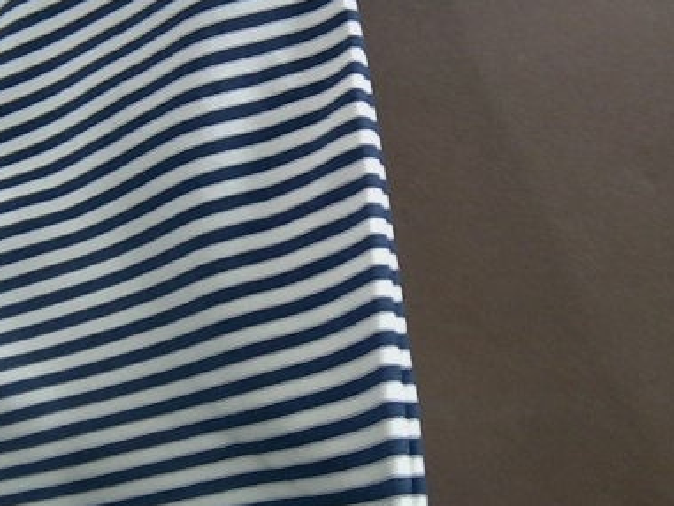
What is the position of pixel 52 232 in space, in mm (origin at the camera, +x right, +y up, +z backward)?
(-76, 5, -220)

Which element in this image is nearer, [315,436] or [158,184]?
[315,436]

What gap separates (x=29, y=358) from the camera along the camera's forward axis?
21.3cm

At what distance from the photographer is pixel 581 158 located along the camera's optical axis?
0.20m

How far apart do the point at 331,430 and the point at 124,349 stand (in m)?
0.06

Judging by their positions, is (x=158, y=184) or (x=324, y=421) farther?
(x=158, y=184)

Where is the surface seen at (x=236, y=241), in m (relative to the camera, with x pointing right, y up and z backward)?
(-0.025, 0.003, -0.203)

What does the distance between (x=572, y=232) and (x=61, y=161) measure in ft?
0.45

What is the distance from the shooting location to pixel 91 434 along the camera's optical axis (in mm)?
205

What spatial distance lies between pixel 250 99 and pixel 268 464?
9.0 cm

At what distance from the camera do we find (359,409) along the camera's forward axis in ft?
0.62

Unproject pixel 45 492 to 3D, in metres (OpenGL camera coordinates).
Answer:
(-0.073, -0.060, -0.207)

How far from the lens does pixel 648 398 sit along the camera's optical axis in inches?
7.54

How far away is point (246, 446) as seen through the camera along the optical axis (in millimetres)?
196

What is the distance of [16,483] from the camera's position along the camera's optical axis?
0.687ft

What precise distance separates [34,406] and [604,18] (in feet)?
0.56

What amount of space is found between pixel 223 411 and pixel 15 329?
0.06m

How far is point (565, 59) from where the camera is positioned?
19.9 centimetres

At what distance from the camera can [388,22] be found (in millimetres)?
210

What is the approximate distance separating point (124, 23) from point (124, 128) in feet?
0.10
